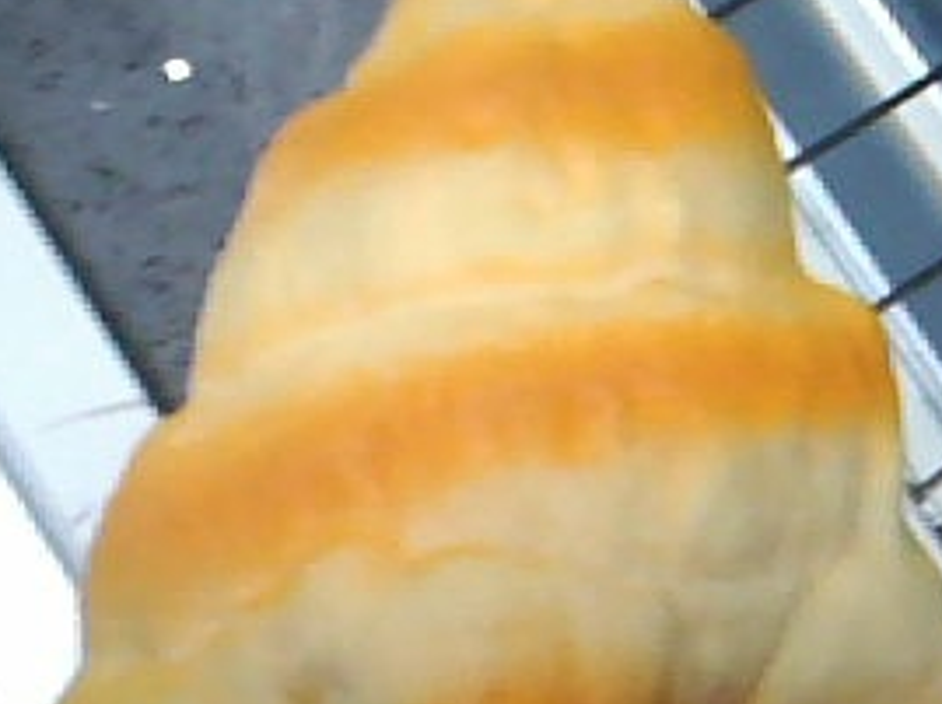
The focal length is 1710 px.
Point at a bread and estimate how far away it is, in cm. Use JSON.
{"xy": [513, 523], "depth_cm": 10.6}
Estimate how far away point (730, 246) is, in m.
0.121
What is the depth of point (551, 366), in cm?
11.1
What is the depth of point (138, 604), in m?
0.117
